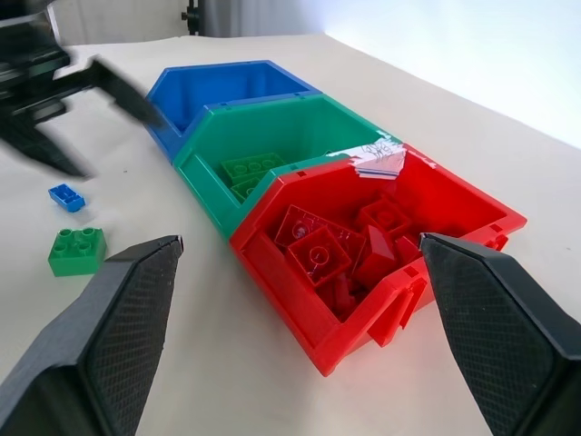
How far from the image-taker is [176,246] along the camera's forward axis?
9.7 centimetres

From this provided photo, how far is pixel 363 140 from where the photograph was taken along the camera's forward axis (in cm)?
35.1

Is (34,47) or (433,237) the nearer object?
(433,237)

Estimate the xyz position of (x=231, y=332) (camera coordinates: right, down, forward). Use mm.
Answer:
(-36, 78, 242)

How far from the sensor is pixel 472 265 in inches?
3.05

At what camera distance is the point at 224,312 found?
10.00 inches

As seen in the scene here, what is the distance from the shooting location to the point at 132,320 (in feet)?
0.228

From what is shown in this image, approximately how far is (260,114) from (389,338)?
231 millimetres

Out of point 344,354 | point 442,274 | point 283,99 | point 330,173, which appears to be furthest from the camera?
point 283,99

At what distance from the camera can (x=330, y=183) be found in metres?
0.282

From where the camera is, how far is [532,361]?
6.1cm

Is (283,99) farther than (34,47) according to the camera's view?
Yes

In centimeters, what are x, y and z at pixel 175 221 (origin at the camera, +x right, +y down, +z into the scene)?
(-9.7, 0.4, 31.9)

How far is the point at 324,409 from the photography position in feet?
0.692

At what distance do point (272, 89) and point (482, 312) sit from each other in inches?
16.84

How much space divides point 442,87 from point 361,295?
2.037 feet

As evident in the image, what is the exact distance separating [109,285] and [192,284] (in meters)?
0.207

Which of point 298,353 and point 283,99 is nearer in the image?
point 298,353

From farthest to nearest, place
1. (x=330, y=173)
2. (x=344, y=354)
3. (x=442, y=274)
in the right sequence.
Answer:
1. (x=330, y=173)
2. (x=344, y=354)
3. (x=442, y=274)

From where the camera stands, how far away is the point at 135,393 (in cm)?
7.0

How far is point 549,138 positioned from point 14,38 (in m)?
0.696

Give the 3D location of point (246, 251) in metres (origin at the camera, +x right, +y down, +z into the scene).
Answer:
(-0.028, 0.025, 0.262)

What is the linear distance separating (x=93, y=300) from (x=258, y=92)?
446 mm
